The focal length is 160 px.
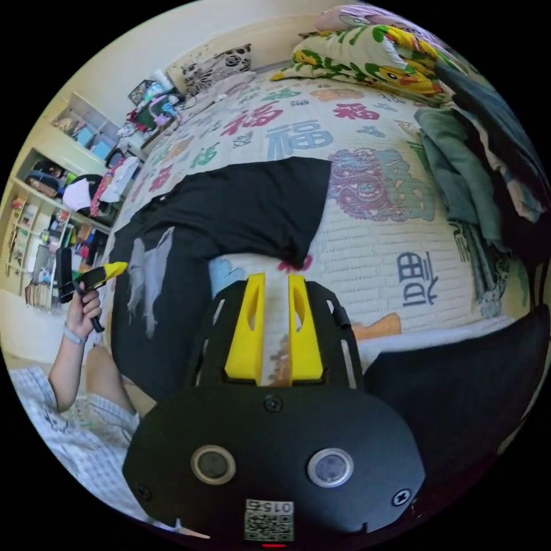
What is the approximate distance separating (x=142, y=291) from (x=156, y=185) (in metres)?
0.467

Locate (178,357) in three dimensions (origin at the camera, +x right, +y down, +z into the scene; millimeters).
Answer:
(-200, 154, 267)

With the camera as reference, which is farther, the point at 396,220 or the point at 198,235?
the point at 198,235

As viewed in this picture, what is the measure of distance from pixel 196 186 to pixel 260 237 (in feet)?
0.880

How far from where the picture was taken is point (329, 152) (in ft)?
0.836

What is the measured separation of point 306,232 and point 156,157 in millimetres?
1159

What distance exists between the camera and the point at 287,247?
0.235 meters

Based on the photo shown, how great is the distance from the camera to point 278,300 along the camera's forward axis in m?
0.227

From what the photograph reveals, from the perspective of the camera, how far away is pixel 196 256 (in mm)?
292

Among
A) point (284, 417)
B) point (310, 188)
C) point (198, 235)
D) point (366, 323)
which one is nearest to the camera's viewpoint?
point (284, 417)

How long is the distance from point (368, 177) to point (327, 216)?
0.117 metres

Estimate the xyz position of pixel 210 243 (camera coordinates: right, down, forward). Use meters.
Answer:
(-0.128, -0.070, 0.288)

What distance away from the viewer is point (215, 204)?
1.006 feet

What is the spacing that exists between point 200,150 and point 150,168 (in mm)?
550

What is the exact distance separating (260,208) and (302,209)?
76 mm

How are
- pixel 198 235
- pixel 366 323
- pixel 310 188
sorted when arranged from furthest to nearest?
pixel 198 235
pixel 310 188
pixel 366 323

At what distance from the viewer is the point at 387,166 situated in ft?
0.703

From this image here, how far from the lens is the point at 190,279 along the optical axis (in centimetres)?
28.6

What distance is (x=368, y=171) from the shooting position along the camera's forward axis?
0.223 metres

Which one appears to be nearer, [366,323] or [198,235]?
[366,323]

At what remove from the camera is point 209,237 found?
292 millimetres

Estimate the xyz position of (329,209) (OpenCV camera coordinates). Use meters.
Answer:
(0.081, -0.111, 0.229)

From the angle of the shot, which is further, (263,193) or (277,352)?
(263,193)
